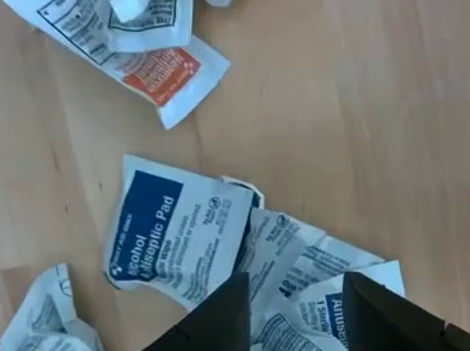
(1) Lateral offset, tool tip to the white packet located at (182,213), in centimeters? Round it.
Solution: Best guess: 4 cm to the left.
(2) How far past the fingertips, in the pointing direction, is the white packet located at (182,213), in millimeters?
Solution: About 26 mm.
